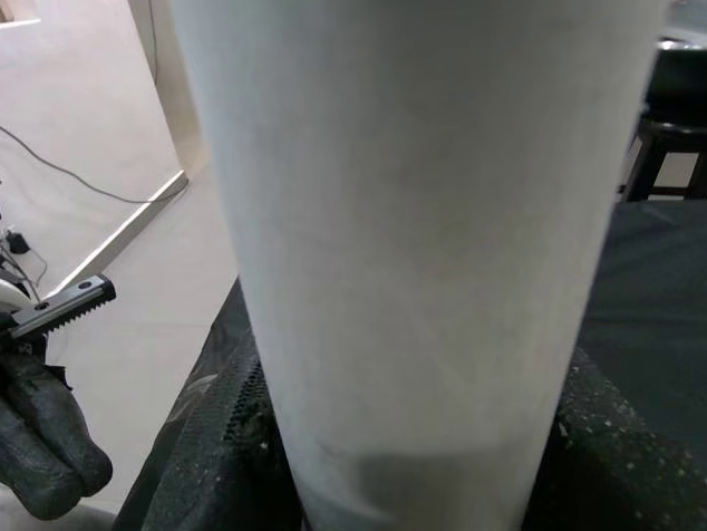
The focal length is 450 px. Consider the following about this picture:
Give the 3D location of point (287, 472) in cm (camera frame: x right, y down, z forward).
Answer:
(-0.9, 2.9, 6.4)

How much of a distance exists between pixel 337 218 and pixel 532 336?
0.090 ft

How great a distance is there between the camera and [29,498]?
193mm

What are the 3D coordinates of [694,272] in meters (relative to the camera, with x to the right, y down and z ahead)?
(0.265, 0.006, 0.349)

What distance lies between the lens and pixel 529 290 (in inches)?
1.97

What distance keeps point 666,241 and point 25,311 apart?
47.2 cm

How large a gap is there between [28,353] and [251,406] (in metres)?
0.232

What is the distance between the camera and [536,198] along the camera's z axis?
0.146ft

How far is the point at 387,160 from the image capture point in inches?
1.67

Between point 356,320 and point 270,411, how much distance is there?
2.1 centimetres

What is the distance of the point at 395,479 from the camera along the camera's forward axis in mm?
55

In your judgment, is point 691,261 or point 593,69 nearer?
point 593,69

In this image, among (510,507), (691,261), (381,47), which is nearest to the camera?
(381,47)

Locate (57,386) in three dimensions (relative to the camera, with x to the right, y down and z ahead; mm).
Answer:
(-149, 61, 228)

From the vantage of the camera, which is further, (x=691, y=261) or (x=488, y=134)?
(x=691, y=261)

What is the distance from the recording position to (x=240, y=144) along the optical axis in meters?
0.046

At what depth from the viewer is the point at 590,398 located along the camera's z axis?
63mm

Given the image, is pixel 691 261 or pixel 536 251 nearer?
pixel 536 251

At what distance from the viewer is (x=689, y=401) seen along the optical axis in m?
0.256

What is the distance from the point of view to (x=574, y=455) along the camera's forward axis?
2.29 inches

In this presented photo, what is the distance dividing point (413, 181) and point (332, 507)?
1.74 inches

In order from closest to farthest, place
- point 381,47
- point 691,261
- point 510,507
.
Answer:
point 381,47 → point 510,507 → point 691,261

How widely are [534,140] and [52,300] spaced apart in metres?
0.271
